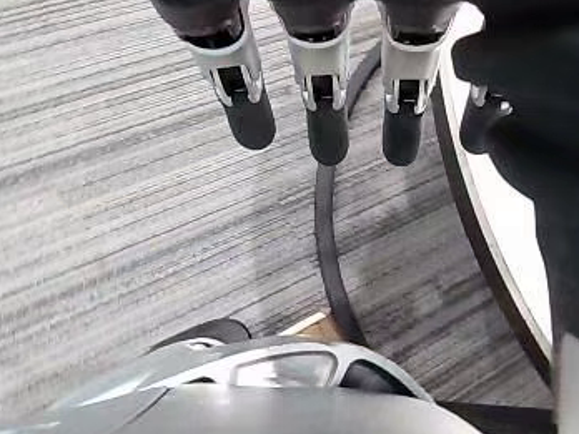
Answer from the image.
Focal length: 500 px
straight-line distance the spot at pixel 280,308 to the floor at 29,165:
320 mm
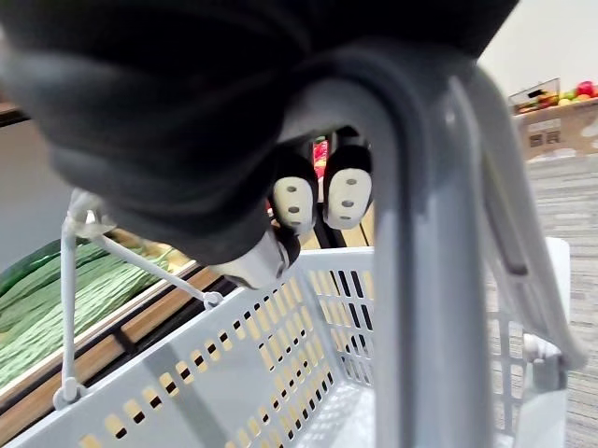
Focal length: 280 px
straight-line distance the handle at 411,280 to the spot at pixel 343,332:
322 mm
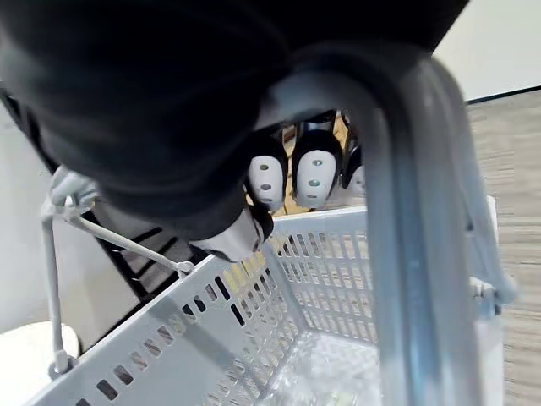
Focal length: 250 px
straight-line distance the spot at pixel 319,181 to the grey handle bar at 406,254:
53 mm
